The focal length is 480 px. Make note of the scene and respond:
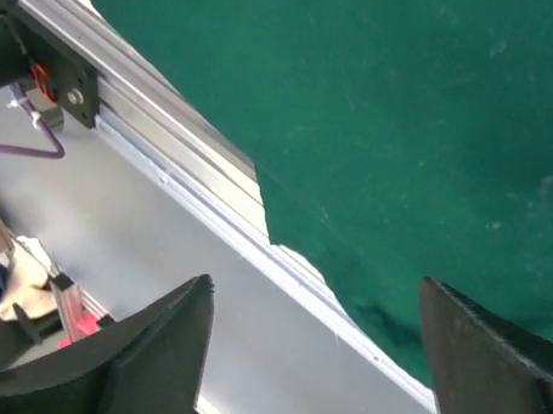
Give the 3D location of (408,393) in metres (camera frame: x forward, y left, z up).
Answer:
(0.380, -0.109, -0.155)

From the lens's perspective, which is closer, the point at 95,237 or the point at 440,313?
the point at 440,313

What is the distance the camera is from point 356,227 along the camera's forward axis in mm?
223

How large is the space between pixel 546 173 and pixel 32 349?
2.37 meters

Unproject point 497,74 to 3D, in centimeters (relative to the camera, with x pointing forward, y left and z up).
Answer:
(14.9, -7.1, 4.2)

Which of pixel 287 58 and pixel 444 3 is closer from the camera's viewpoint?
pixel 444 3

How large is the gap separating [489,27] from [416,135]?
0.04m

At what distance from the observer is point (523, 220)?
0.538ft

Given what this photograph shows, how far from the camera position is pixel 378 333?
260 millimetres

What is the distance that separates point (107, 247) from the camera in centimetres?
62.5

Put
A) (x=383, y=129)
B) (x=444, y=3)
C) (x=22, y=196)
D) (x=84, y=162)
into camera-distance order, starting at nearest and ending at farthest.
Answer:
(x=444, y=3), (x=383, y=129), (x=84, y=162), (x=22, y=196)

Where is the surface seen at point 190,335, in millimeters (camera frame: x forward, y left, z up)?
(121, 22, -33)

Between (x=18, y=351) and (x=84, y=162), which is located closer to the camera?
(x=84, y=162)

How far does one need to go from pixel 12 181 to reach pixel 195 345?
695 mm

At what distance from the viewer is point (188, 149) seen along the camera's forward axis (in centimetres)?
39.5

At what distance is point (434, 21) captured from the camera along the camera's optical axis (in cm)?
15.4

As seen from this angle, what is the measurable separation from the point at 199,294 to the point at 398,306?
13.9 centimetres

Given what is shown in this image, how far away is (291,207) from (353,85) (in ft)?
0.50

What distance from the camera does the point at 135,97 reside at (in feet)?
1.31

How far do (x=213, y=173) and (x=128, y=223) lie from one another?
0.652ft

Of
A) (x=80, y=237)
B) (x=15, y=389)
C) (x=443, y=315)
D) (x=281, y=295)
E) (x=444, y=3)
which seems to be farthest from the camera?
(x=80, y=237)

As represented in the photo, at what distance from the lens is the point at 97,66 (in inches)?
16.16

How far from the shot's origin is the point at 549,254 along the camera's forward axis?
0.16m
